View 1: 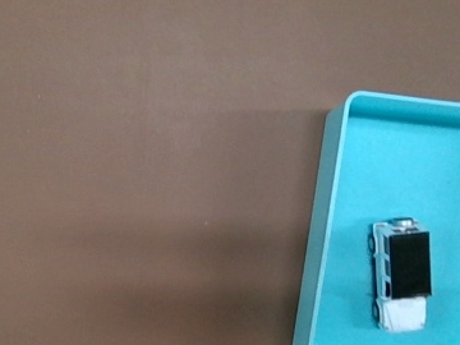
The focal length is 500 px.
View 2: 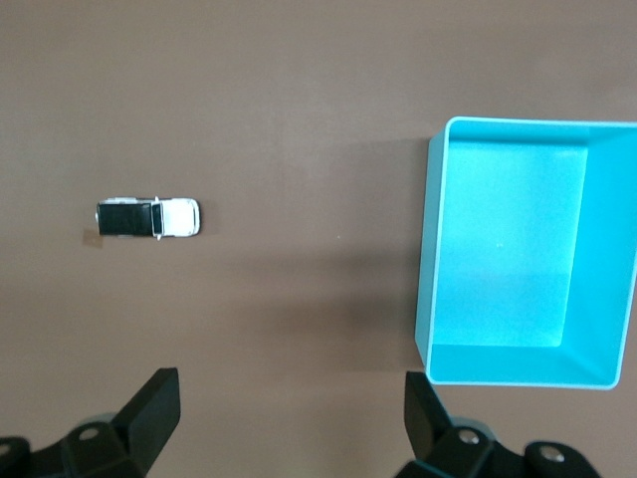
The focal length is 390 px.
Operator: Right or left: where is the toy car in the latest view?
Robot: Left.
